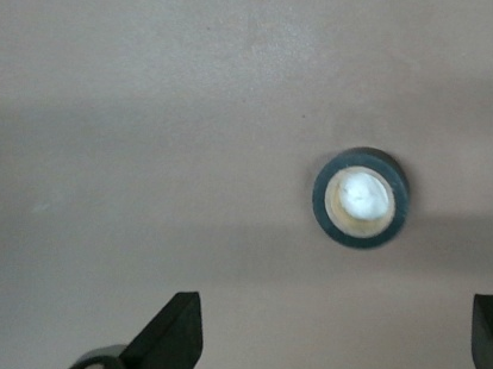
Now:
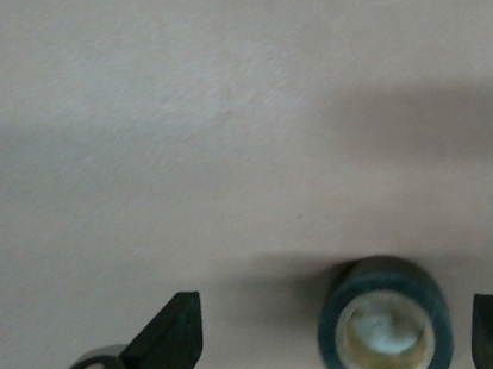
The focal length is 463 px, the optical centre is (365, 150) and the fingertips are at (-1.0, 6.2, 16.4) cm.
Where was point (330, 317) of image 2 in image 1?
[321, 185]
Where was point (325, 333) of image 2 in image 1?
[317, 197]
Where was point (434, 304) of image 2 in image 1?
[396, 178]
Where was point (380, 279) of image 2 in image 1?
[357, 158]
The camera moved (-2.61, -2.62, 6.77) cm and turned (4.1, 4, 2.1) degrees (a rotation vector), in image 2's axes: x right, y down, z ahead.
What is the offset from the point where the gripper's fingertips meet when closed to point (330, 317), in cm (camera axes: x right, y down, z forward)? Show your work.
Same point in image 1: (321, 185)
Lens distortion: small
Corrected for the turn = (321, 185) rotated by (-4.1, -4, -2.1) degrees = (290, 221)
Parallax in y = 221 - 317 = -96 px
Pixels from centre = 221 - 150 = 71 px
Depth = (focal length * move down - pixels from centre * move ahead) / parallax = (463 * (-2.62) - 71 * 6.77) / (-96) = (-1213.06 - 480.67) / (-96) = -1693.73 / (-96) = 17.6 cm
Right of the camera = (x - centre x) * depth / focal length = (330 - 365) * 17.6 / 463 = -1.3 cm
Down from the camera = (y - centre y) * depth / focal length = (317 - 150) * 17.6 / 463 = 6.3 cm
Offset = (right, down, depth) - fingertips = (-1.3, 6.3, 17.6) - (-1.0, 6.2, 16.4) = (-0.3, 0.1, 1.2) cm
Would the fingertips close on that exact spot? maybe
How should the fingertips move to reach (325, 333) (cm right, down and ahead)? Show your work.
Same point in image 1: (317, 197)
Lens distortion: small
Corrected for the turn = (317, 197) rotated by (-4.1, -4, -2.1) degrees = (286, 234)
Parallax in y = 234 - 333 = -99 px
Pixels from centre = 234 - 150 = 84 px
Depth = (focal length * move down - pixels from centre * move ahead) / parallax = (463 * (-2.62) - 84 * 6.77) / (-99) = (-1213.06 - 568.68) / (-99) = -1781.74 / (-99) = 18.0 cm
Right of the camera = (x - centre x) * depth / focal length = (325 - 365) * 18.0 / 463 = -1.6 cm
Down from the camera = (y - centre y) * depth / focal length = (333 - 150) * 18.0 / 463 = 7.1 cm
Offset = (right, down, depth) - fingertips = (-1.6, 7.1, 18.0) - (-1.0, 6.2, 16.4) = (-0.6, 0.9, 1.6) cm
Would the fingertips close on that exact spot? maybe
